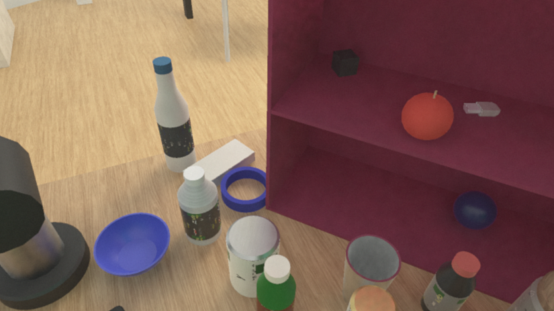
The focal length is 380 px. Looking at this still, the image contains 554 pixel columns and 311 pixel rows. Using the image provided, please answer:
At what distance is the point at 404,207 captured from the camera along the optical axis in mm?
697

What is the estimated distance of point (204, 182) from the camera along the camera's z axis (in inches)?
22.33

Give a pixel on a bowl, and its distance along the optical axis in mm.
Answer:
[131, 244], 624 mm

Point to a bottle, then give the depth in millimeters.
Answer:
(172, 118), 664 millimeters

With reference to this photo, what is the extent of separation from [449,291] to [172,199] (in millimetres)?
475

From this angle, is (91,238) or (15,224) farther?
(91,238)

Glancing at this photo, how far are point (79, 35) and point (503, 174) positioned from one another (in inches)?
106.61

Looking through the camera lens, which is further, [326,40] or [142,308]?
[326,40]

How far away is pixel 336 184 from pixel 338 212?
6.9 centimetres

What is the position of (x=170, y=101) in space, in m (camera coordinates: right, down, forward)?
(-0.184, -0.093, 0.650)

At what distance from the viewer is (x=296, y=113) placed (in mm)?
534

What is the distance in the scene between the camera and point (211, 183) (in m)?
0.59

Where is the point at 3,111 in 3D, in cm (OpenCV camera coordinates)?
(-136.9, -22.0, 187.5)

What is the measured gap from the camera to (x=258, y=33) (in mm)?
2589

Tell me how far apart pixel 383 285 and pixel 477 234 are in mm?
269

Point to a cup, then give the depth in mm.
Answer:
(369, 264), 563 mm

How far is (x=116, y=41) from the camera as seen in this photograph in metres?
2.45

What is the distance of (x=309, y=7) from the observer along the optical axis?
0.55m

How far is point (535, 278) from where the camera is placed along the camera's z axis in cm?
60.0

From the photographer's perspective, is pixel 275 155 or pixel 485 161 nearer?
pixel 485 161
